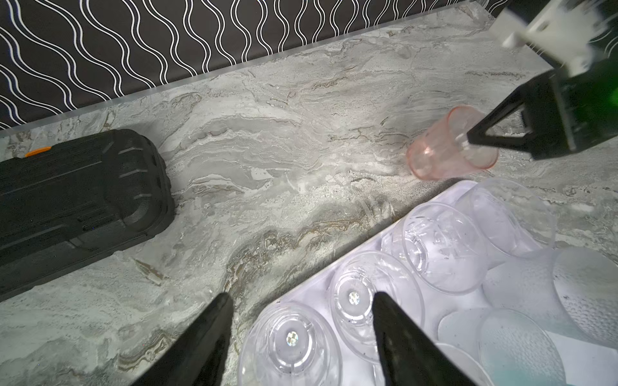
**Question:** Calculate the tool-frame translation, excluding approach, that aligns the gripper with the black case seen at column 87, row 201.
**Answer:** left 24.5 centimetres; down 4.1 centimetres

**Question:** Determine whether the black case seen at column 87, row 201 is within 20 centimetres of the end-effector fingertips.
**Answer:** no

